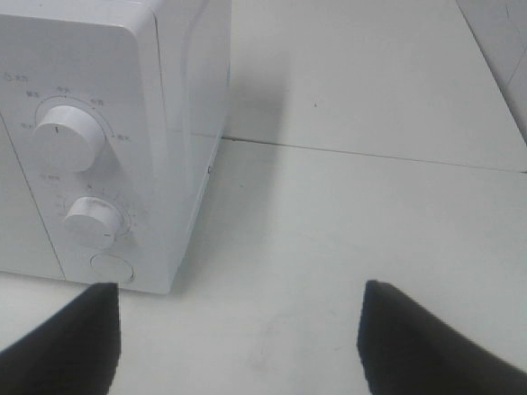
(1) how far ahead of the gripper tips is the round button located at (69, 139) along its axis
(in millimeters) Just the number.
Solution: 162
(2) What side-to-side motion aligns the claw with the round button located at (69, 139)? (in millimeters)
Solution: 96 to the left
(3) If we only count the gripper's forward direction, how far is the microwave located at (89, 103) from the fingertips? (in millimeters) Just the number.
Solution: 171
